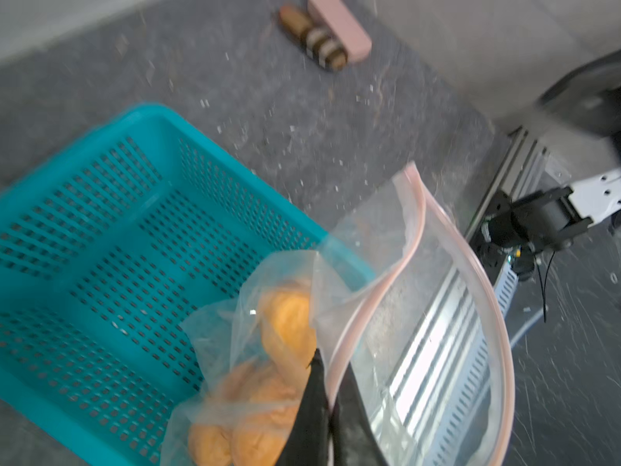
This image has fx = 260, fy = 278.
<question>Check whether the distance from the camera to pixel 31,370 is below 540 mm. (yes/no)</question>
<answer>Yes</answer>
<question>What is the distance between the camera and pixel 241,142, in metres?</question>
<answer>Approximately 0.439 m.</answer>
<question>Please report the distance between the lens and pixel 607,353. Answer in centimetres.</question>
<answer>45.3 cm from the camera.</answer>
